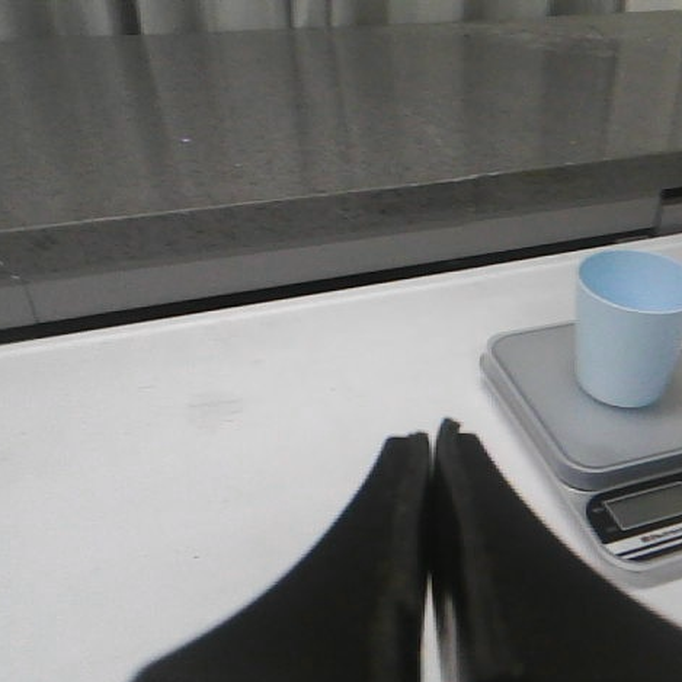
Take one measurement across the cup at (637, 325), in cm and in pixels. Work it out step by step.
Physical span ≈ 10.0 cm
Edges: (634, 407), (640, 251)
Span in the image = sqrt((640 - 634)^2 + (407 - 251)^2) = 156 px
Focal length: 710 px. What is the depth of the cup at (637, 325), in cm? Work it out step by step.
Depth = focal length * physical span / span in the image = 710 * 10.0 / 156 = 45.5 cm
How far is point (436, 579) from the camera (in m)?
0.106
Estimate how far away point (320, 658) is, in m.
0.059
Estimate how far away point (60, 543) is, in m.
0.413
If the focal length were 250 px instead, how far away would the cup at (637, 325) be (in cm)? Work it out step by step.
Depth = focal length * physical span / span in the image = 250 * 10.0 / 156 = 16.0 cm
